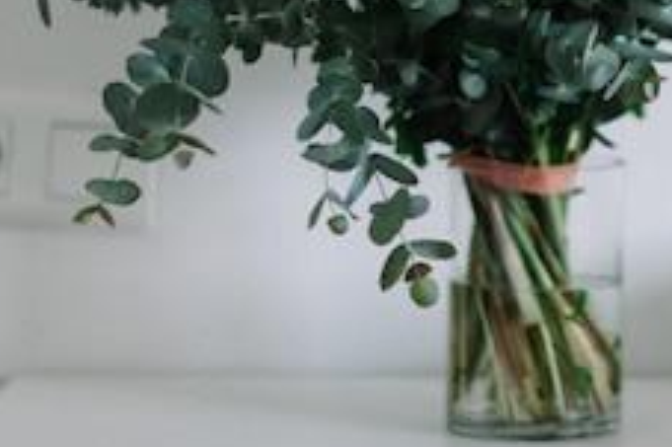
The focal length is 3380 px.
(1) Is point <170, 90> more remote from the camera than point <199, 324>?
Solution: No.
(2) What is the depth value of the glass vase? Reply in plain English.
Solution: The distance from the camera to the glass vase is 193 cm.
(3) From where this photo was taken, how far away is point <584, 377>? Reply in plain English.
Solution: The range from the camera to point <584, 377> is 194 cm.
(4) distance the glass vase at <537, 300> and point <199, 324>
Reply in plain English.
Solution: Measured in 3D, the distance from the glass vase at <537, 300> to point <199, 324> is 30 cm.
(5) What's the 3D distance point <170, 90> to point <584, 377>? Reply in plain English.
Solution: The 3D distance between point <170, 90> and point <584, 377> comes to 30 cm.
(6) What's the z-distance of point <575, 415> from the camera? Reply in plain English.
Solution: From the viewpoint of this photo, point <575, 415> is 194 cm away.
